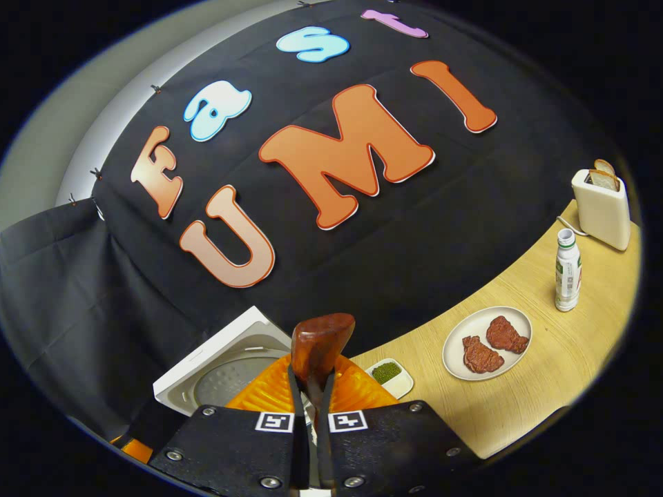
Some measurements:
Q: Estimate the camera's range to pixel x=311, y=253. (in centimetres) Number only.
A: 61.1
Q: Depth to pixel x=206, y=166, please. (in centimetres) Number only.
A: 53.9
Q: i need the depth for pixel x=181, y=241
(in centimetres) Number only.
A: 63.7
Q: What's the 3D distance pixel x=492, y=293 to pixel x=389, y=388 in centimetres? Number only.
A: 38.7
Q: what's the real distance pixel x=311, y=253 to pixel x=335, y=279
(in centimetres) Number only.
A: 11.2
Q: Compute the depth of pixel x=335, y=279 in camera coordinates. (in centimetres) Number only.
A: 63.4
